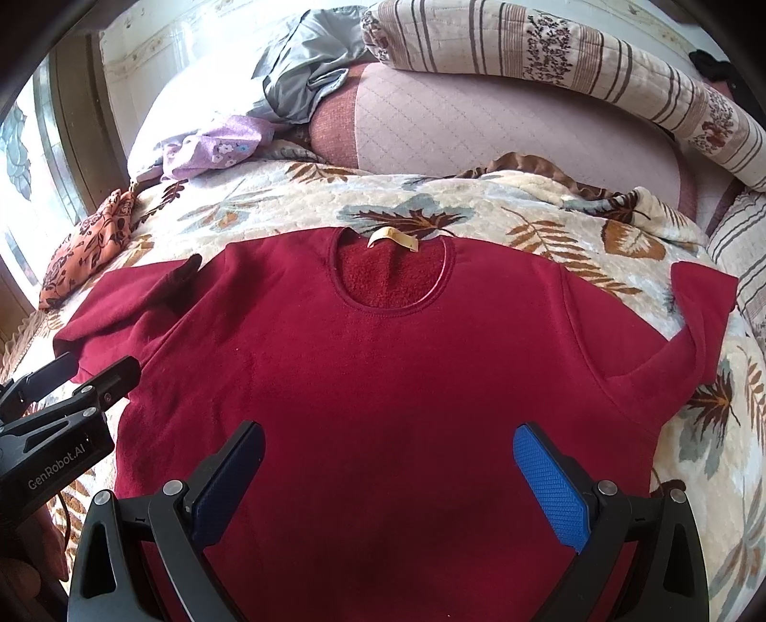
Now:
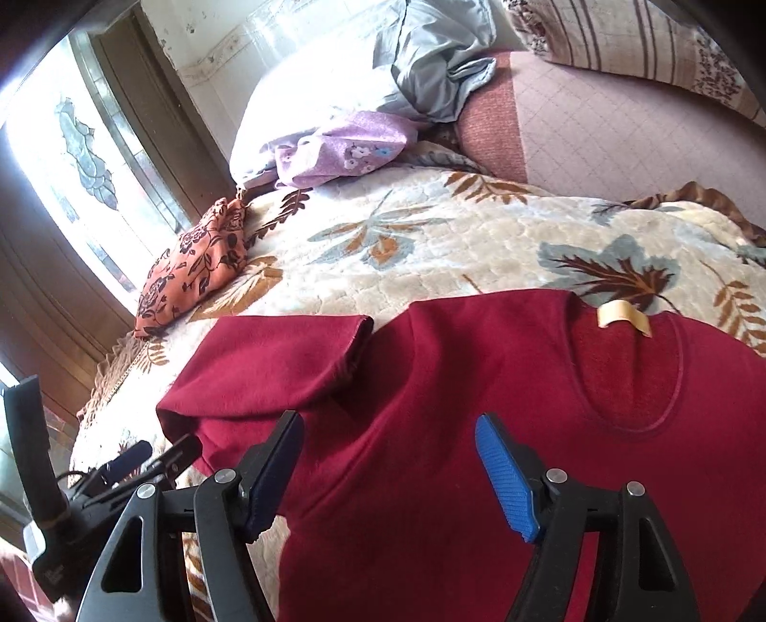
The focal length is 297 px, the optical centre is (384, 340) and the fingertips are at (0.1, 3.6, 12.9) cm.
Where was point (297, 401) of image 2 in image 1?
[140, 303]
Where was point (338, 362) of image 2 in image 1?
[168, 275]
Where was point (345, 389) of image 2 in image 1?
[173, 296]
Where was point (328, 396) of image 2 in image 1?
[161, 301]
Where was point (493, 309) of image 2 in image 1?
[283, 242]
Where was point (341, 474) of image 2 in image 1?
[159, 344]
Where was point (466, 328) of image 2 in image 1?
[261, 256]
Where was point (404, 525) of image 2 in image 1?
[197, 377]
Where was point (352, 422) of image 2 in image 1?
[175, 317]
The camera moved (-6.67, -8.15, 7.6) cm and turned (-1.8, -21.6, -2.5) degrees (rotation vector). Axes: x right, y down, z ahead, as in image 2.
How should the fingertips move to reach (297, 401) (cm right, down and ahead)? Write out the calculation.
Same point in image 1: (140, 303)
Lens distortion: too large to triangulate
Depth by eye ≈ 16.6 cm
Right of the camera ≈ -5.1 cm
Down from the camera ≈ 3.5 cm
Offset = (right, down, depth) − fingertips = (-5.1, 3.5, 16.6) − (0.1, 3.6, 12.9) = (-5.2, -0.1, 3.7) cm
Would the fingertips close on that exact spot? no
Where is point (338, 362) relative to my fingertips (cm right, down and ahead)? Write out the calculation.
Same point in image 1: (168, 275)
Lens distortion: too large to triangulate
Depth by eye ≈ 17.0 cm
Right of the camera = (x − centre x) × depth ÷ focal length = (338 − 384) × 17.0 ÷ 297 = -2.6 cm
Down from the camera = (y − centre y) × depth ÷ focal length = (362 − 340) × 17.0 ÷ 297 = 1.3 cm
Offset = (right, down, depth) − fingertips = (-2.6, 1.3, 17.0) − (0.1, 3.6, 12.9) = (-2.7, -2.3, 4.1) cm
Would the fingertips close on that exact spot? no
